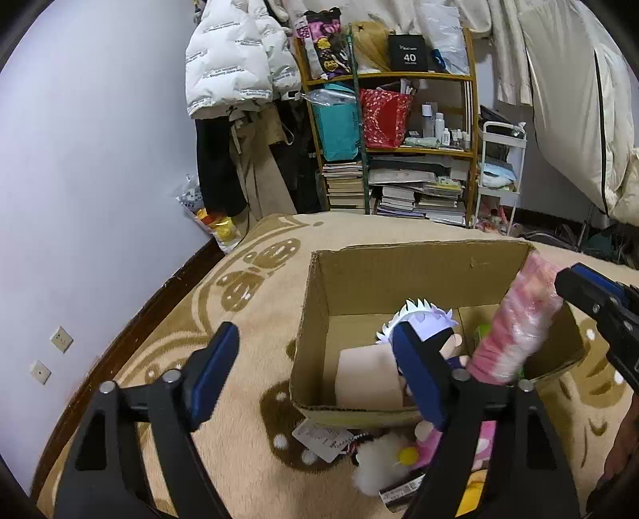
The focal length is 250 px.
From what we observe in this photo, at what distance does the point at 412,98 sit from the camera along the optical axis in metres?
0.79

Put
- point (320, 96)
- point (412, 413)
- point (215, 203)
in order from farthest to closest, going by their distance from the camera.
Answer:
point (215, 203) > point (320, 96) > point (412, 413)

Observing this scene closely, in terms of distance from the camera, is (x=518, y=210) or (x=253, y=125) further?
(x=518, y=210)

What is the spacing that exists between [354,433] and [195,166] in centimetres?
123.9

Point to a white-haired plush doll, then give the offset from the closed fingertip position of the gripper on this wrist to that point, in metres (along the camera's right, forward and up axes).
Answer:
(419,319), offset (0.102, 0.092, -0.023)

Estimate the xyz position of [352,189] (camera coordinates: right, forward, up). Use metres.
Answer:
(0.156, 1.027, 0.307)

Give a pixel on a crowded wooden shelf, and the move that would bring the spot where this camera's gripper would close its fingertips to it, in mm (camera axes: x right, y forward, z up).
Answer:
[426, 151], offset (441, 716, 471)

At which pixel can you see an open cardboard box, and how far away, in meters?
(419, 249), 0.218 meters

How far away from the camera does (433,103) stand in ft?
2.66

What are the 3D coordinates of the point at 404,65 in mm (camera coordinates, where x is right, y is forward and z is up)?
(334, 666, 738)

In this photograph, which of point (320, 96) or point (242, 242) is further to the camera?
point (320, 96)

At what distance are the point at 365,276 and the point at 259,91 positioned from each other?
2.383ft

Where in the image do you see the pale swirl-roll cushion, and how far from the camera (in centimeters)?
(368, 379), 17.5 centimeters

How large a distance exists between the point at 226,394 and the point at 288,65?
1.00 m

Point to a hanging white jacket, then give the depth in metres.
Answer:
[231, 59], 0.553 metres

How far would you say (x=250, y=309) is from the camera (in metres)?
0.34

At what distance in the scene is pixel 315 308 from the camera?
0.712 feet

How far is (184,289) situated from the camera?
3.710 feet

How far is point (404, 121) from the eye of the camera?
0.83 metres

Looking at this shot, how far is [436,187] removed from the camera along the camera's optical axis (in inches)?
36.93

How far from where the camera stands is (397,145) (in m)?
0.89

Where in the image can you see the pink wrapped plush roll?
[514, 331]

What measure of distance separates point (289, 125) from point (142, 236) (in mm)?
851
